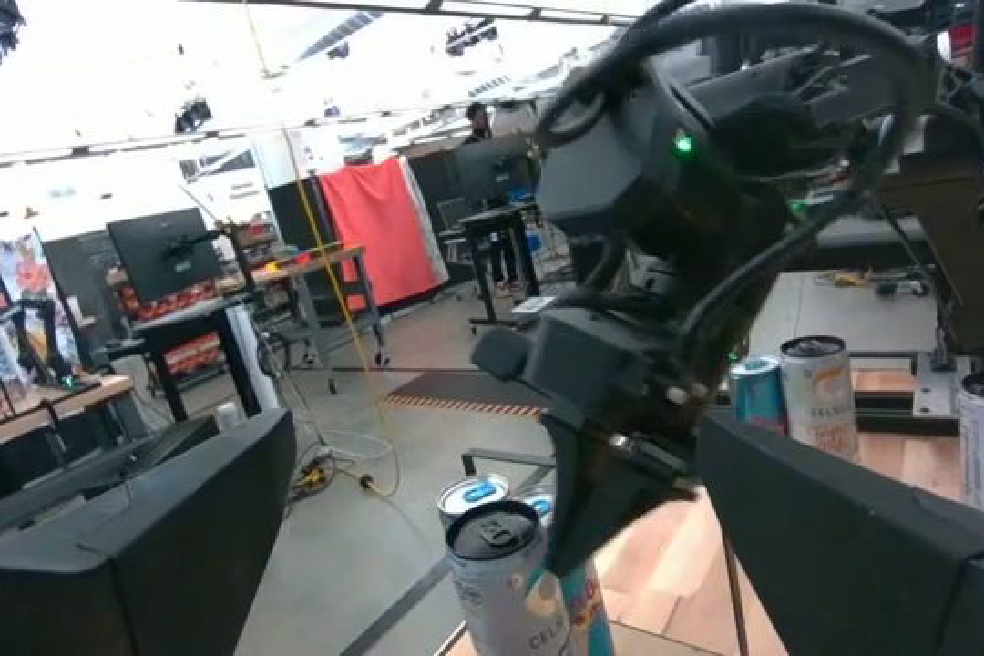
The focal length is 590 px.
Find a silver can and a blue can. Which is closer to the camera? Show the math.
Silver can: at (481, 489), depth ≈ 41.5 cm
Blue can: at (753, 376), depth ≈ 58.9 cm
Depths: 41.5 < 58.9
Closer: silver can
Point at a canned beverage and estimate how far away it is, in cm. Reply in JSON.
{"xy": [817, 372], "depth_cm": 54.3}
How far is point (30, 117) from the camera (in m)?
4.138
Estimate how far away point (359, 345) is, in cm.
501.7
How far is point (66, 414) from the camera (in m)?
2.332
